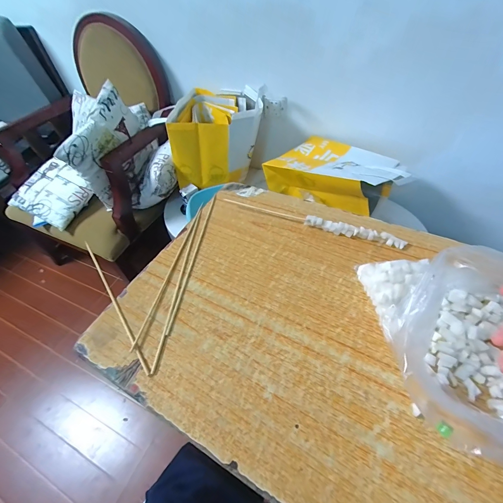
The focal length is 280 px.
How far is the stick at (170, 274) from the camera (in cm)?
44.8
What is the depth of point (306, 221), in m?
0.463
